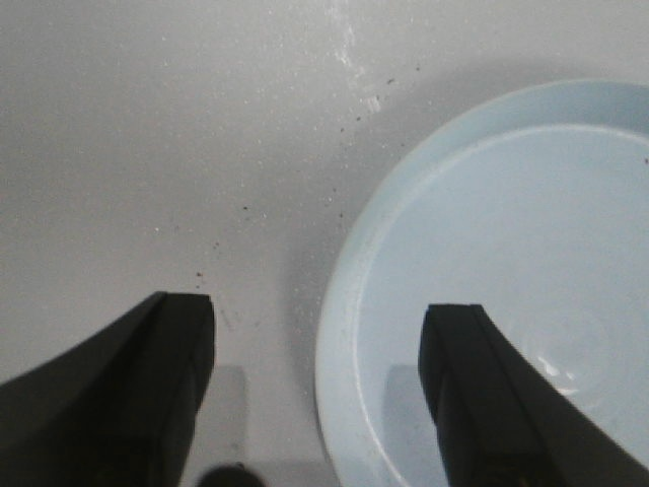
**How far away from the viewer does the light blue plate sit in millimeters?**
182 millimetres

